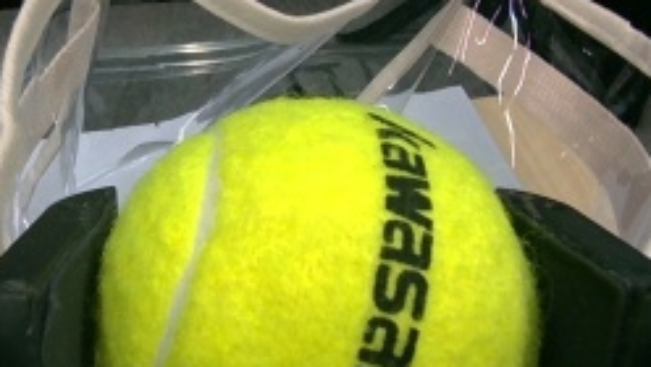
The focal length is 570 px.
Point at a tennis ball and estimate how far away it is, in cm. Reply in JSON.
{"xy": [316, 300], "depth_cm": 6.5}
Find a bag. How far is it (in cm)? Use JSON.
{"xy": [615, 145], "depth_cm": 26.1}
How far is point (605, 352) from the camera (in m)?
0.07
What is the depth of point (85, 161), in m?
0.36
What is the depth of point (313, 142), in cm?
7.6
